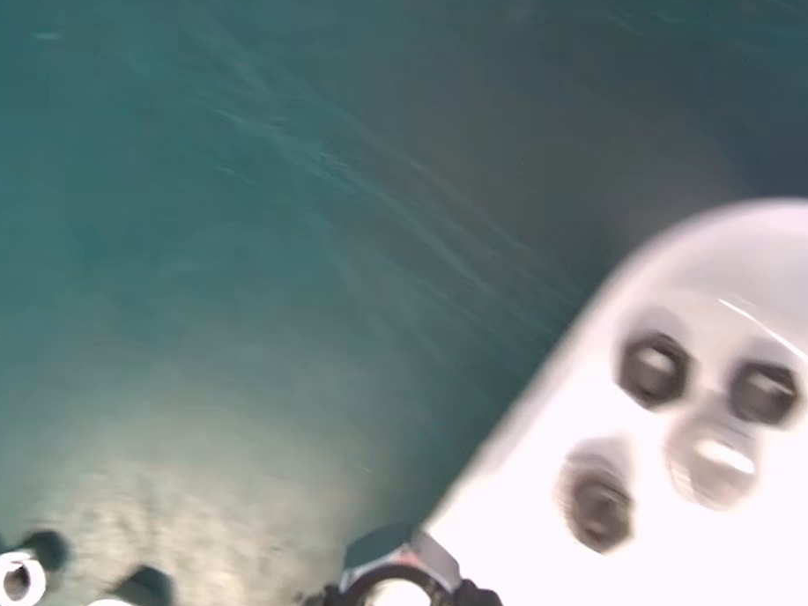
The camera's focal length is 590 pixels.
How wide is the black nut located at x=654, y=368, so I know how far to open the claw? (in metres) A rough figure will do.
0.02 m
